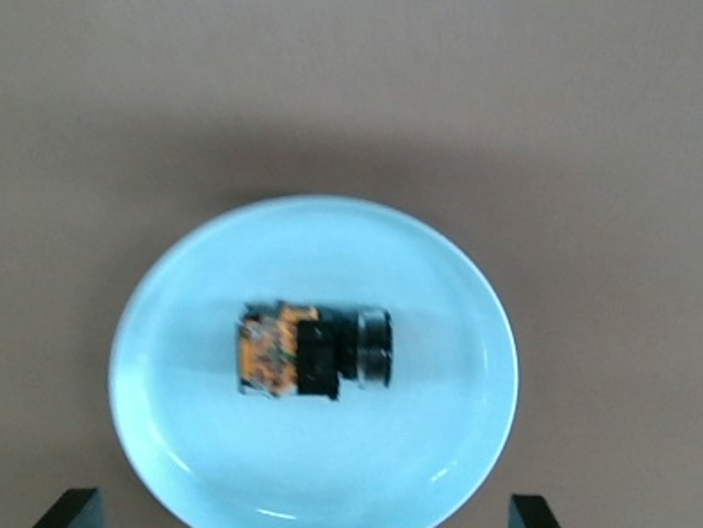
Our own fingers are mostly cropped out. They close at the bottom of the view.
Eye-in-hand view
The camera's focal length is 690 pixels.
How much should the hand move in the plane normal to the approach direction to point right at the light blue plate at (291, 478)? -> 20 mm left, 70 mm down
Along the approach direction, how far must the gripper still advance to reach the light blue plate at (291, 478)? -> 173 mm
